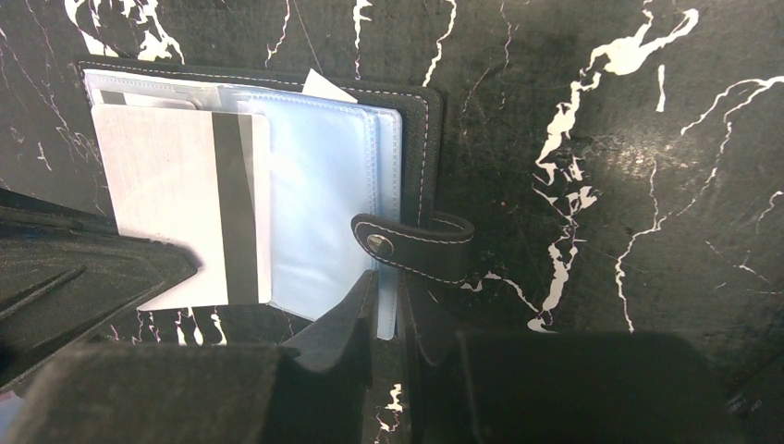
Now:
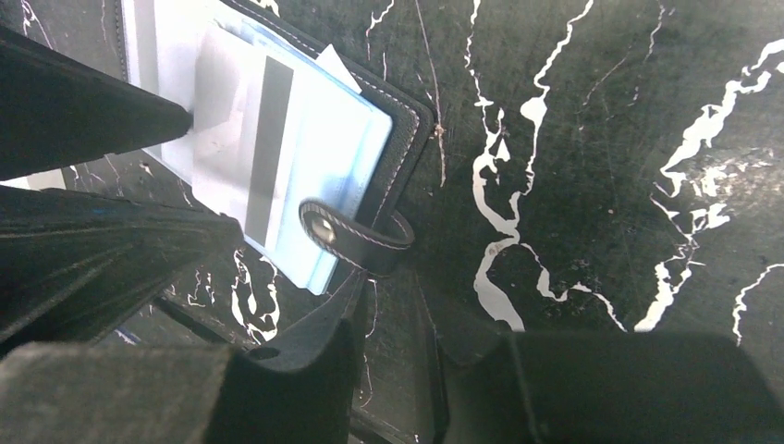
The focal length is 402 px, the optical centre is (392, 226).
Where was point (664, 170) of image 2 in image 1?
[538, 162]
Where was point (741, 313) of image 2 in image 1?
[622, 278]
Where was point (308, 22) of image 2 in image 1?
[209, 57]
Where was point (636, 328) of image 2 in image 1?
[544, 306]
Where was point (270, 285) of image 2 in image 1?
[213, 315]
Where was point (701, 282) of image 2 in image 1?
[586, 256]
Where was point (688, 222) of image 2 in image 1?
[566, 205]
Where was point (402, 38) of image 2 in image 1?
[298, 66]
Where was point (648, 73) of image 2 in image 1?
[509, 80]
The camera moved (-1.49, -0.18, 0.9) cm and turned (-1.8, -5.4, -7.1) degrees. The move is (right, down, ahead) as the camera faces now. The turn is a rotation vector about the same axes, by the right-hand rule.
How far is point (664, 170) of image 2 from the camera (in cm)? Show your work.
Same point in image 1: (538, 162)
Lens distortion: small
Corrected for the turn = (538, 162) rotated by (1.8, 5.4, 7.1) degrees = (591, 168)
Parallax in x = 591 - 664 = -73 px
Pixels from centre = 591 - 392 = 199 px
Depth = (focal length * move right - pixels from centre * move ahead) / parallax = (402 * (-1.49) - 199 * 0.9) / (-73) = (-598.98 - 179.1) / (-73) = -778.08 / (-73) = 10.7 cm
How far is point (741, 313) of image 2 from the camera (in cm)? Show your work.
Same point in image 1: (622, 278)
Lens distortion: small
Corrected for the turn = (622, 278) rotated by (1.8, 5.4, 7.1) degrees = (666, 300)
Parallax in x = 666 - 741 = -75 px
Pixels from centre = 666 - 392 = 274 px
Depth = (focal length * move right - pixels from centre * move ahead) / parallax = (402 * (-1.49) - 274 * 0.9) / (-75) = (-598.98 - 246.6) / (-75) = -845.58 / (-75) = 11.3 cm
